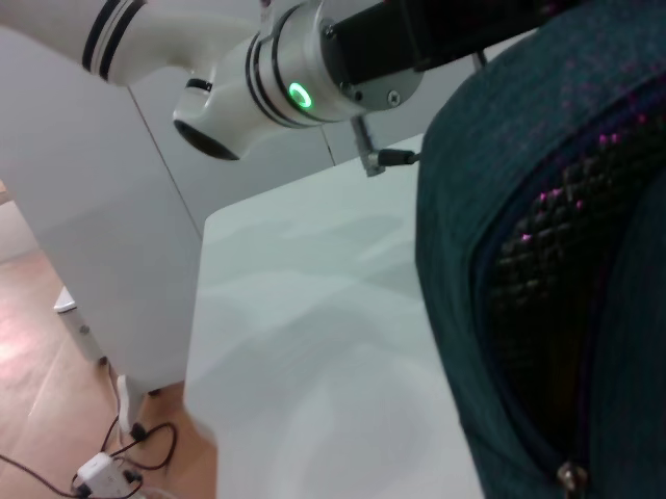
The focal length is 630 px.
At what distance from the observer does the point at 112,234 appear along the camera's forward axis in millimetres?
1518

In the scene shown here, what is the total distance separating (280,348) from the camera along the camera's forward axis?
47.1cm

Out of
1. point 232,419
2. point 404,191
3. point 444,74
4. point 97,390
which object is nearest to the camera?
point 232,419

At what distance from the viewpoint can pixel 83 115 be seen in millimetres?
1377

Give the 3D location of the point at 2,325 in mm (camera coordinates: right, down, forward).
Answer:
(-1376, 304, 2595)

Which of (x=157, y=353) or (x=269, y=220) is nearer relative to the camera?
(x=269, y=220)

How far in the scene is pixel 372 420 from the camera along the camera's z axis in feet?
1.239

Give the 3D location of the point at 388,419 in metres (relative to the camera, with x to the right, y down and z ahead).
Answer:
(0.029, 0.100, 0.374)

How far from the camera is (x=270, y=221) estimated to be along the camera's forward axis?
0.687 m

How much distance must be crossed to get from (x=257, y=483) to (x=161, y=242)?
1250mm

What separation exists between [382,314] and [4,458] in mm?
1753

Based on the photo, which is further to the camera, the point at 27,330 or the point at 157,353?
the point at 27,330

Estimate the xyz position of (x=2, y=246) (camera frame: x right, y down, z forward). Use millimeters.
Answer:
(-1563, -21, 2948)

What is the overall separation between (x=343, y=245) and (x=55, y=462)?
150.7 centimetres

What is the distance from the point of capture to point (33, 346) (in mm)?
2361

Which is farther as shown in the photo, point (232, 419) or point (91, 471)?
point (91, 471)

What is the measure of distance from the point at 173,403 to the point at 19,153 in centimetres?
81.2

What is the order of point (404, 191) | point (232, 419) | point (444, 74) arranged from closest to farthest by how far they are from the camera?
point (232, 419), point (404, 191), point (444, 74)

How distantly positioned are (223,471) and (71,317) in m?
1.692

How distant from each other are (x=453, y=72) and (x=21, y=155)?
0.966 meters

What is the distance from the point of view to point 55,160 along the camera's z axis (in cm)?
141.5

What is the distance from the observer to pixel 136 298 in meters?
1.610

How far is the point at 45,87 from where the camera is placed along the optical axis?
4.410 feet
